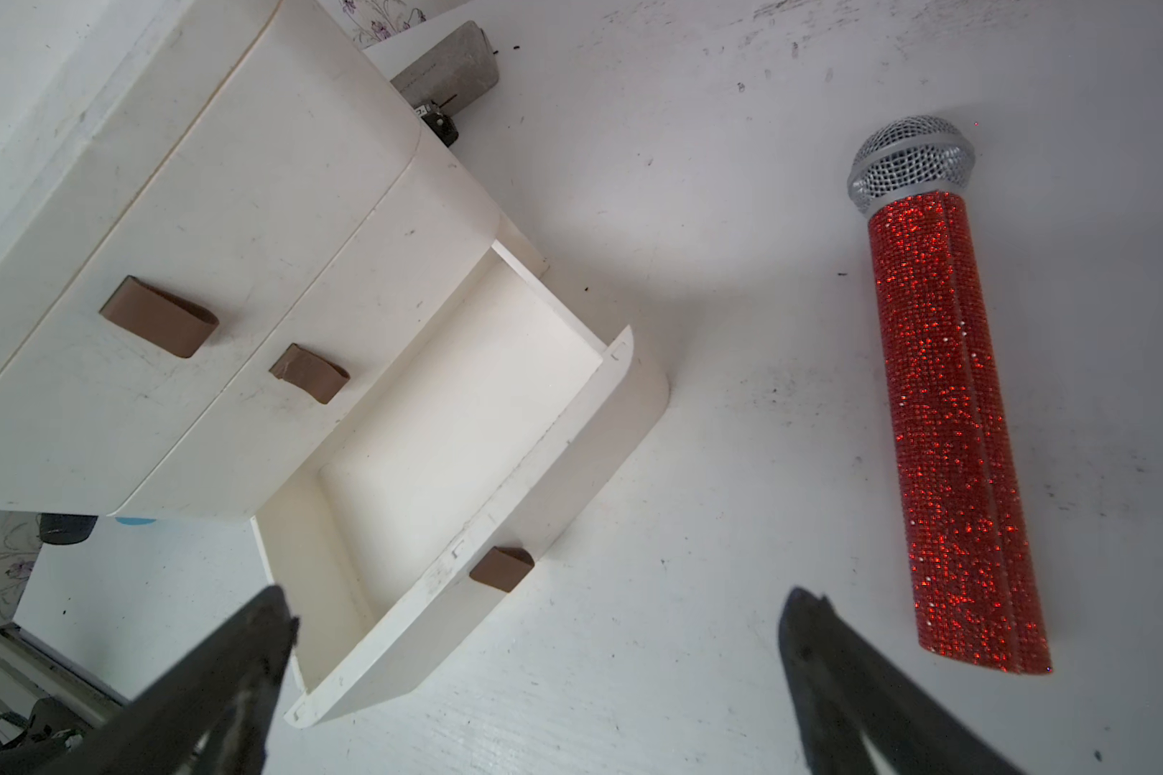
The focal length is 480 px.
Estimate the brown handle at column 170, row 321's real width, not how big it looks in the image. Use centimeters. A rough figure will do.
2 cm

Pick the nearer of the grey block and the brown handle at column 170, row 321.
the brown handle

